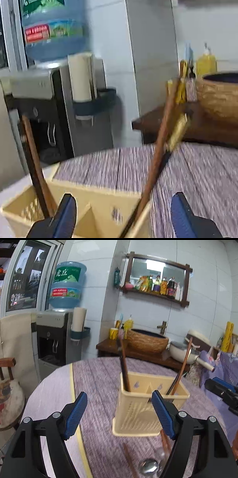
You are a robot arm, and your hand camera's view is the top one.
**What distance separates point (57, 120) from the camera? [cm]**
87.9 centimeters

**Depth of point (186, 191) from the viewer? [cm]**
45.2 centimeters

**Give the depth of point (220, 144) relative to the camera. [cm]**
74.8 centimeters

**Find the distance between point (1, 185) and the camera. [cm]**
100.5 centimeters

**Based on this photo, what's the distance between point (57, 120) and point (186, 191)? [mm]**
577 millimeters

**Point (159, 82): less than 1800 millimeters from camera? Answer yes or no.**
yes

